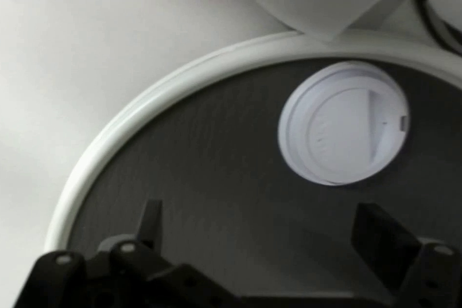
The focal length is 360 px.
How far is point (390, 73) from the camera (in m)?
0.25
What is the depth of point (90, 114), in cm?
28.0
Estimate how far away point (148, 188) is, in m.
0.28
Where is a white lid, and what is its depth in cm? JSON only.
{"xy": [344, 116], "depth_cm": 24.3}
